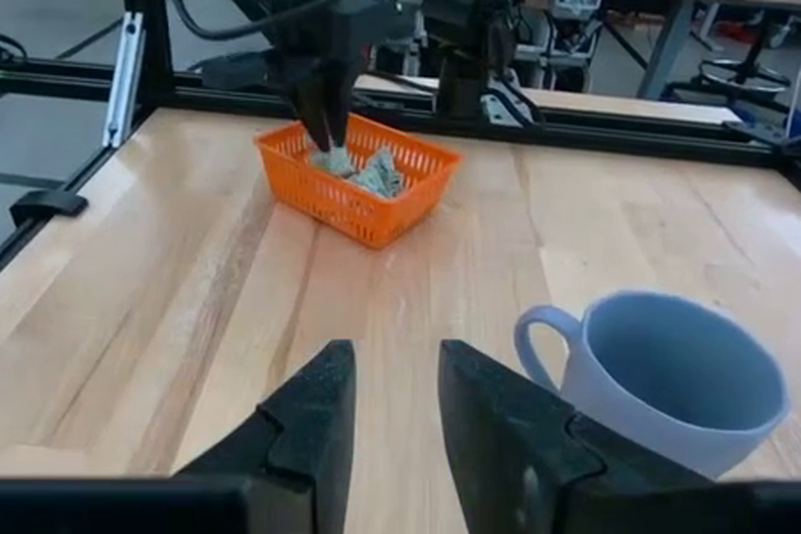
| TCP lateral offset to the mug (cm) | right by 16.2 |
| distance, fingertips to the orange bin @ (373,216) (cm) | 34.7 |
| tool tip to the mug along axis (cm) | 15.8 |
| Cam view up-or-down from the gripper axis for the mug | down |
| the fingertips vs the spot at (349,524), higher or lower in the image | higher |
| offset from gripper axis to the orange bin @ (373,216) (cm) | right by 1.6; down by 6.6 |
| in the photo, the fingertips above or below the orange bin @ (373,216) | below |
